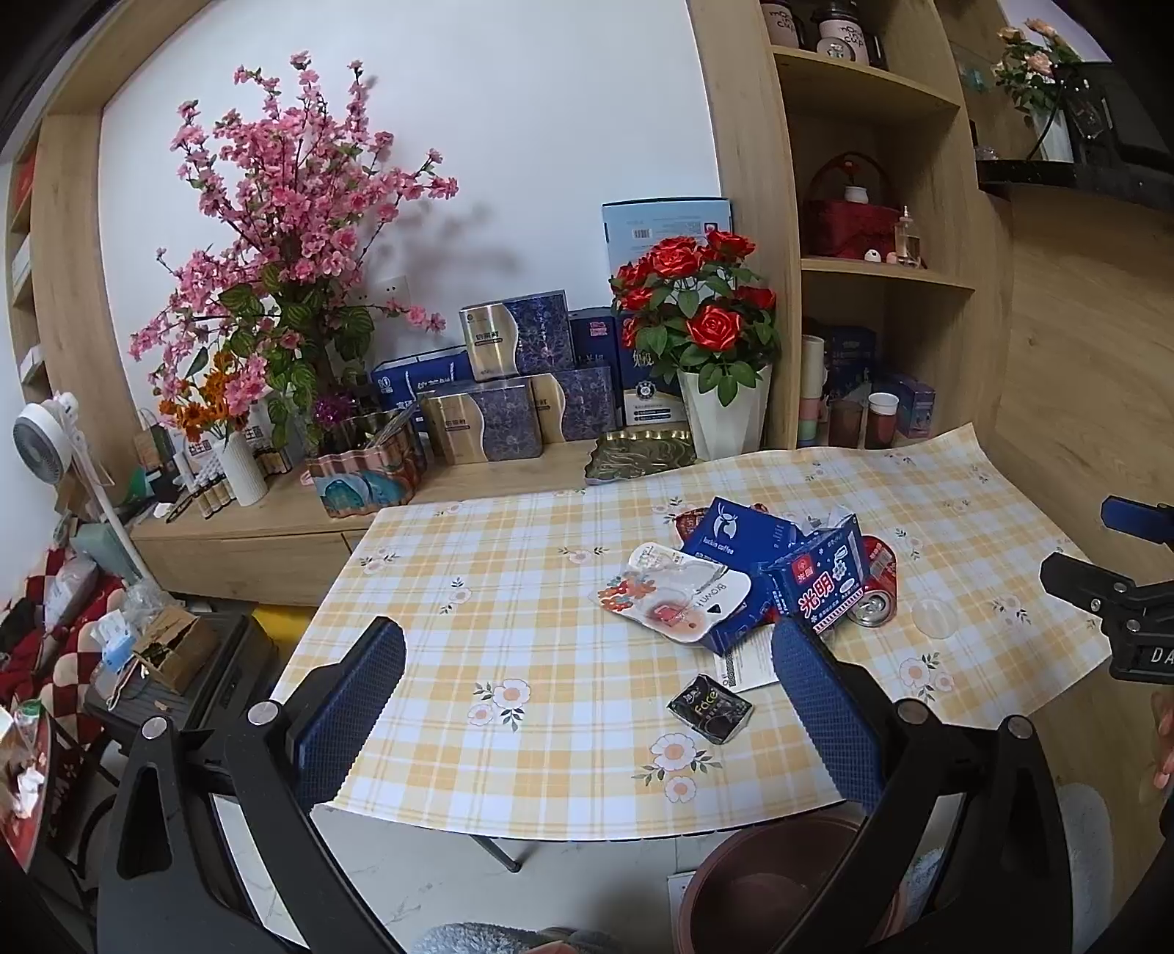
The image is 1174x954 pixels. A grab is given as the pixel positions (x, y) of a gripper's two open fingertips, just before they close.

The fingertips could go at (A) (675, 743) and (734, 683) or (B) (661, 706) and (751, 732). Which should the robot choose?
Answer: B

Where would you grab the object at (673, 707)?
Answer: [[663, 708], [751, 728]]

